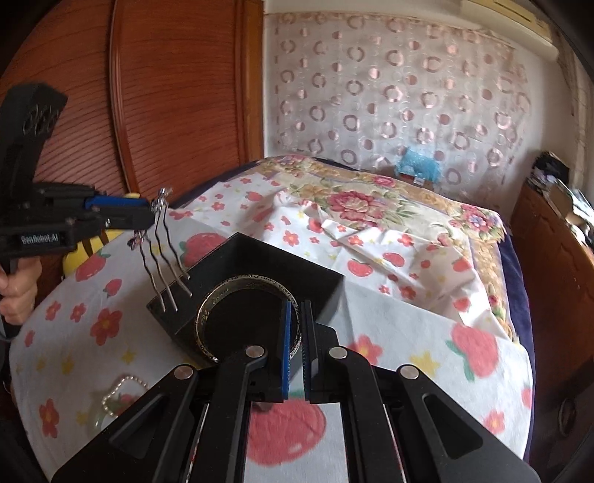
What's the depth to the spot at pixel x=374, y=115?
~156 centimeters

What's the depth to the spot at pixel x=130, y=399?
~14 centimeters

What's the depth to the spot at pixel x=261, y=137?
~210 centimeters

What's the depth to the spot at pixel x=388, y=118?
~152 centimeters

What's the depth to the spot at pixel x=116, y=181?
~67 centimeters

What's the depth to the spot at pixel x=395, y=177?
~165 centimeters

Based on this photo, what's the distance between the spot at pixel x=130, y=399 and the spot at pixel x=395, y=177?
~193 centimeters

